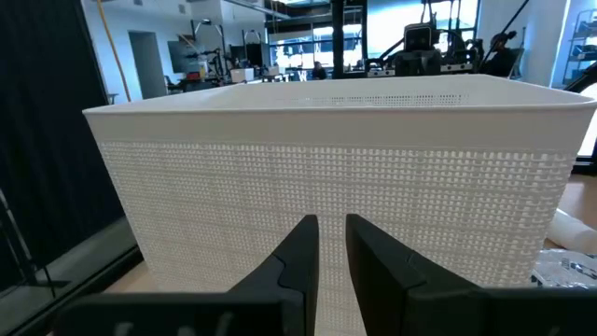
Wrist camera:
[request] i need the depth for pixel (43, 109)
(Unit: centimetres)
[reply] 183.2 centimetres
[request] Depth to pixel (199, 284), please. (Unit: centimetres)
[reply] 26.8 centimetres
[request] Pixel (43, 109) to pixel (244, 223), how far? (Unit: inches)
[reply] 89.3 inches
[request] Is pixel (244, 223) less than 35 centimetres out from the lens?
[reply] yes
